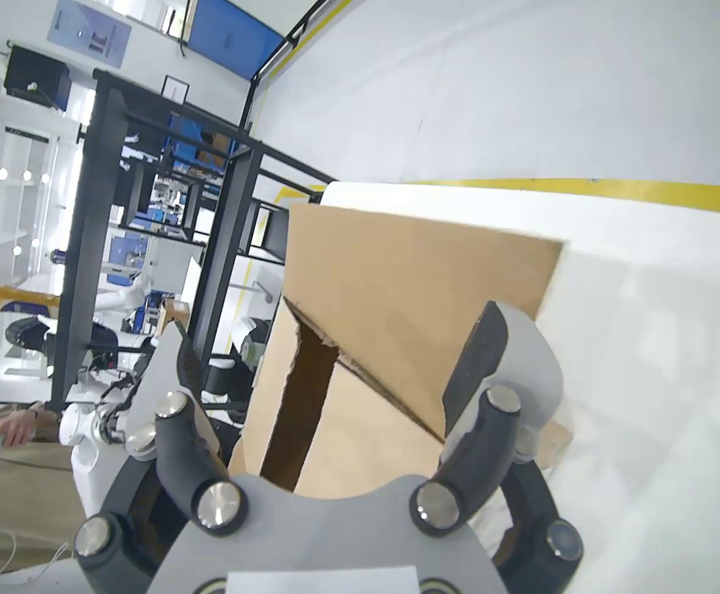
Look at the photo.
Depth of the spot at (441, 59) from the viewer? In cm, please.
132.1 cm
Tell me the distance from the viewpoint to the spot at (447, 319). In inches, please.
5.8 in
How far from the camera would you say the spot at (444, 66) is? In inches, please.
51.2 in
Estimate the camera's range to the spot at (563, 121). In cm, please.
87.6 cm
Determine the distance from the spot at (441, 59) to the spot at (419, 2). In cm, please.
58.1 cm
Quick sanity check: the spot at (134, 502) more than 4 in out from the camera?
Nope
